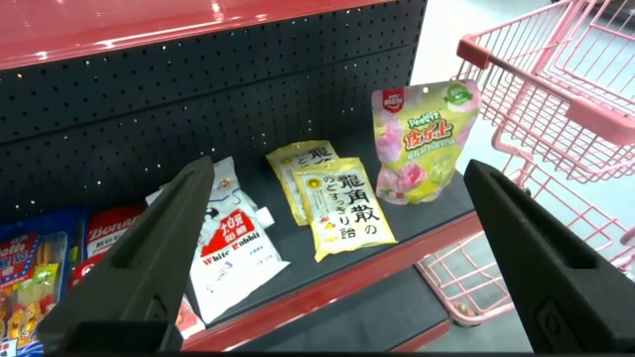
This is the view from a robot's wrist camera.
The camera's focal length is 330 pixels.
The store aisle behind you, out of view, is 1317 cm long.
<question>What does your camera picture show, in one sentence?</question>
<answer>It shows colourful packaged snacks on a dark, red-edged shelf beside a pink shopping cart, with dark gripper fingers in the foreground.</answer>
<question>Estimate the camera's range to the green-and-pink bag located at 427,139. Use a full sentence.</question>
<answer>From the lens, the green-and-pink bag located at 427,139 is about 510 millimeters away.</answer>
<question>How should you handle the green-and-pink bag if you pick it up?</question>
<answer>Grip it gently, without crushing it.</answer>
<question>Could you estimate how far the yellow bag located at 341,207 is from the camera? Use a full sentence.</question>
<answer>Along the camera's viewing axis, the yellow bag located at 341,207 is 537 millimeters out.</answer>
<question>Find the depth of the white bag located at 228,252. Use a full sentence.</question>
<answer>Judging by eye, the white bag located at 228,252 is 472 millimeters from the camera.</answer>
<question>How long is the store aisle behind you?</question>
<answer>1317 cm</answer>
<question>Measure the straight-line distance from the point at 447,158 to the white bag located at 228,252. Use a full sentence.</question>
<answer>In the real scene, the point at 447,158 and the white bag located at 228,252 are separated by 379 millimeters, point to point.</answer>
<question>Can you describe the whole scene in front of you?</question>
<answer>I'm looking at a dark store-style shelf with red edges and a perforated back panel, holding several snack packets in white, yellow, green-and-pink and other colours. A pink wire shopping cart stands on the pale floor to the right. Two dark gripper fingers reach into view from the bottom left and the right.</answer>
